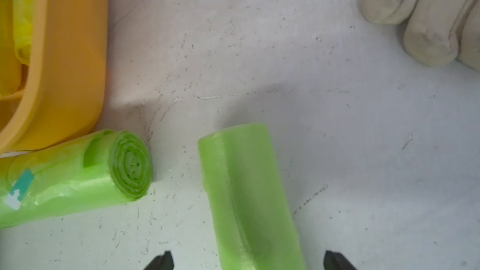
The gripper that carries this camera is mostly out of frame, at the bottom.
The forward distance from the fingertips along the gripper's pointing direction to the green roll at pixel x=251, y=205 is 4 cm.
